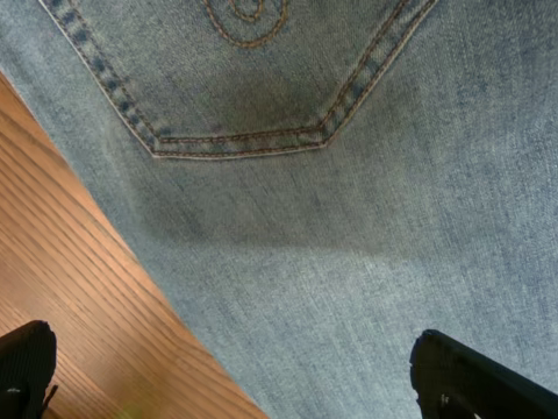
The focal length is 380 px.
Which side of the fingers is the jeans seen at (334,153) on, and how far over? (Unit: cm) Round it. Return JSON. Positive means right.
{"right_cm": 4}
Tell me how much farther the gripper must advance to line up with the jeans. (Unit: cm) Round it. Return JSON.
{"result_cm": 7}
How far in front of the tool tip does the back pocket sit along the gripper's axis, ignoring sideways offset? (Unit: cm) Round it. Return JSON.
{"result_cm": 8}
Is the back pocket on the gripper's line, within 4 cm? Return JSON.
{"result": false}
